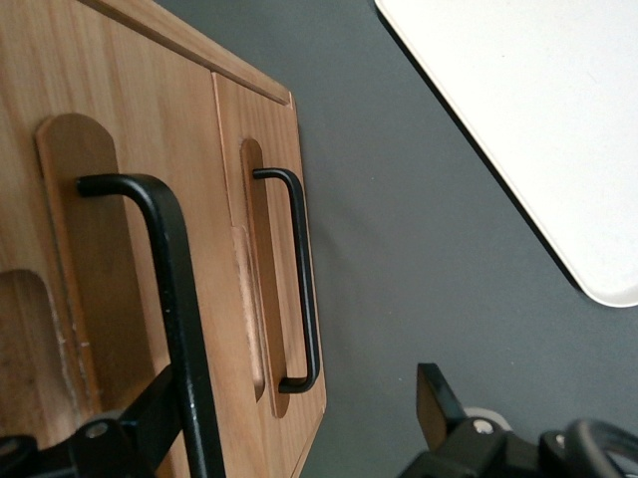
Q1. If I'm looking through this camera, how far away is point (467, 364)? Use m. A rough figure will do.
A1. approximately 0.40 metres

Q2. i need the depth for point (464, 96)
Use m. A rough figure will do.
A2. approximately 0.35 metres

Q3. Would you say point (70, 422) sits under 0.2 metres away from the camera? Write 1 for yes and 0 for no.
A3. 1

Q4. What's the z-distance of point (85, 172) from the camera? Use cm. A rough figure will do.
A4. approximately 13 centimetres

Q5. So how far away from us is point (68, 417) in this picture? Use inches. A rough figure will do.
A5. approximately 5 inches

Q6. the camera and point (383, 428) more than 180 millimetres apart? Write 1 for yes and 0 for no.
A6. 1

